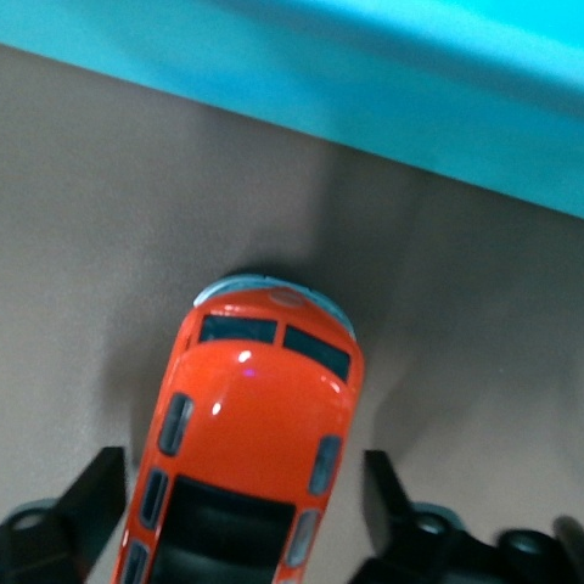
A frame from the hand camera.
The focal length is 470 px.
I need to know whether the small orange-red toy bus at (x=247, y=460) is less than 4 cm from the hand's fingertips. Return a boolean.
false
